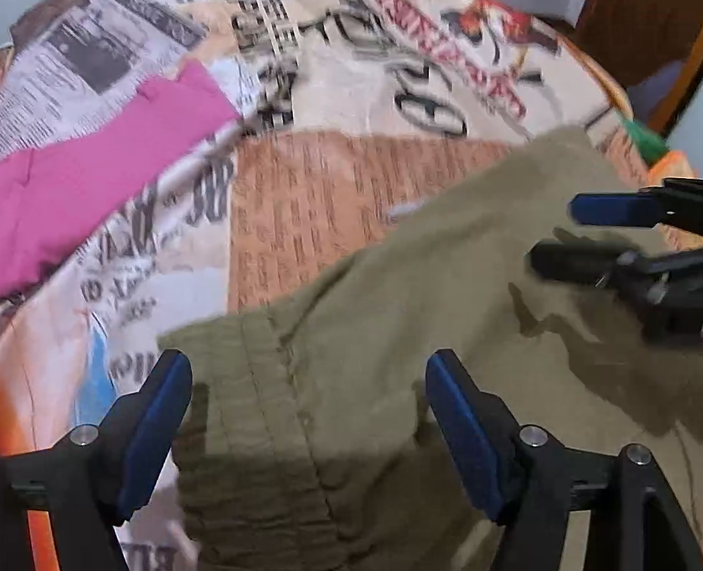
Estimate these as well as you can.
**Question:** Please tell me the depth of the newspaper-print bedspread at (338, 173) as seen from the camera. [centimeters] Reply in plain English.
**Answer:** In camera coordinates, the newspaper-print bedspread at (338, 173) has a depth of 25 cm.

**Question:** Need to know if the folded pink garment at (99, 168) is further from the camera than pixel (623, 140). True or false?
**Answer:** False.

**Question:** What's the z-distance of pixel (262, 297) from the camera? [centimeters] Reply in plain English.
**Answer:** The camera depth at pixel (262, 297) is 20 cm.

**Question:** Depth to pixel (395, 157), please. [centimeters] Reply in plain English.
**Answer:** The estimated depth of pixel (395, 157) from the camera is 27 cm.

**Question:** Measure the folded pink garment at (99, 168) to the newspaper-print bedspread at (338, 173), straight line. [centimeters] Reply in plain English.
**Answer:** Taking depth into account, the folded pink garment at (99, 168) and the newspaper-print bedspread at (338, 173) are 20 cm apart.

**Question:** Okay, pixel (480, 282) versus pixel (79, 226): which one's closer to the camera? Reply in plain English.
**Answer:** In the depth comparison of pixel (480, 282) and pixel (79, 226), the closer one is pixel (480, 282).

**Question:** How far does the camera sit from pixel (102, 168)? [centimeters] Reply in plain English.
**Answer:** Looking through the camera, pixel (102, 168) is about 26 cm away.

